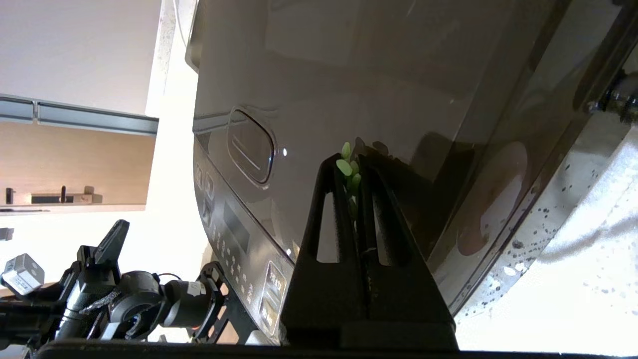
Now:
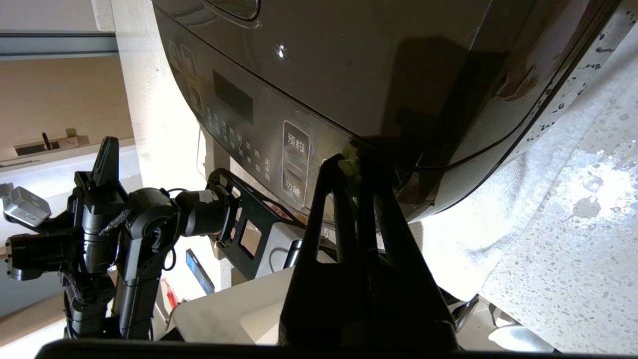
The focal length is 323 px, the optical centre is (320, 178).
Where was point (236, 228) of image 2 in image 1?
[215, 326]
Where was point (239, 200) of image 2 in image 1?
[225, 298]
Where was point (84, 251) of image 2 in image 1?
[59, 327]
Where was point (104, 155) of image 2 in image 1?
[113, 236]
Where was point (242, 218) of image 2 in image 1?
[224, 317]
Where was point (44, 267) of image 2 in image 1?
[13, 338]
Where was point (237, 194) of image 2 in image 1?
[225, 292]
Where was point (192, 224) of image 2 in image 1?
[173, 315]
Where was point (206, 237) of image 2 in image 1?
[184, 330]
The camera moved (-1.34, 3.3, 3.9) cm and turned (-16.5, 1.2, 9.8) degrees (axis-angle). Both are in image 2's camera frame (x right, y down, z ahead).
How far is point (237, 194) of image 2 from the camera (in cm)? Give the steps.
In image 1: (225, 292)
Lens distortion: small
With the camera's turn undone = (225, 292) rotated by (16.5, -1.2, -9.8) degrees = (236, 209)
Parallax in y = 209 - 194 = 15 px
Pixels from centre = 209 - 178 = 31 px
Depth = (focal length * move down - pixels from centre * move ahead) / parallax = (323 * 3.3 - 31 * 3.9) / 15 = (1065.9 - 120.9) / 15 = 945 / 15 = 63.0 cm
